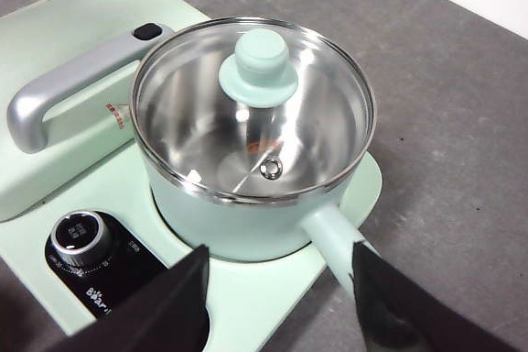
Edge to edge, the mint-green knob spans 4.2 cm.
Seen from the camera, the mint-green knob lies at a depth of 24.0 cm.
